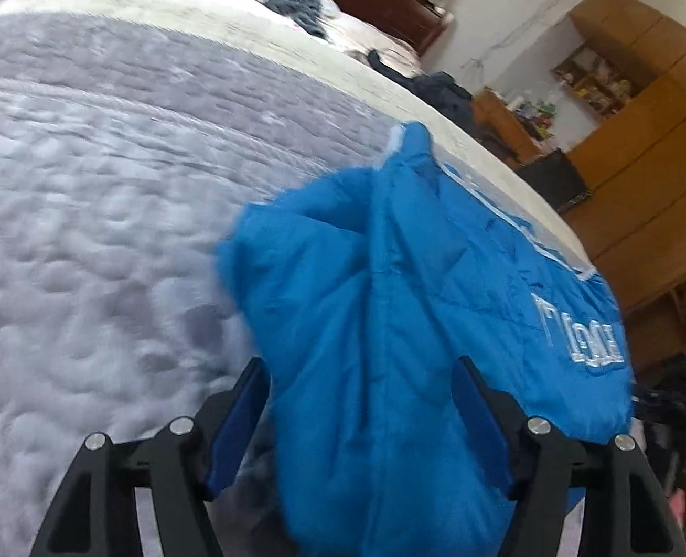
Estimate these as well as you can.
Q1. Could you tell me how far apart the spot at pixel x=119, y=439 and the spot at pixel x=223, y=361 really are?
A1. 0.057 m.

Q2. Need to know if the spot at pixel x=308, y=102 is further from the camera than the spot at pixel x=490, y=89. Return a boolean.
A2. False

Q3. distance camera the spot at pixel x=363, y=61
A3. 0.821 m.

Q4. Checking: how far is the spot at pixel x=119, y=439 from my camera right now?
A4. 0.087 m.

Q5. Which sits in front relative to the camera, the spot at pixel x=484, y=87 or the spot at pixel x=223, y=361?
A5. The spot at pixel x=223, y=361.

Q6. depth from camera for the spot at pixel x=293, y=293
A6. 0.114 m.

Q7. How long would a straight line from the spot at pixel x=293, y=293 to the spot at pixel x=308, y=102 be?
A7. 0.234 m.

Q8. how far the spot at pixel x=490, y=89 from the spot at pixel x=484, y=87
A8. 0.072 m.

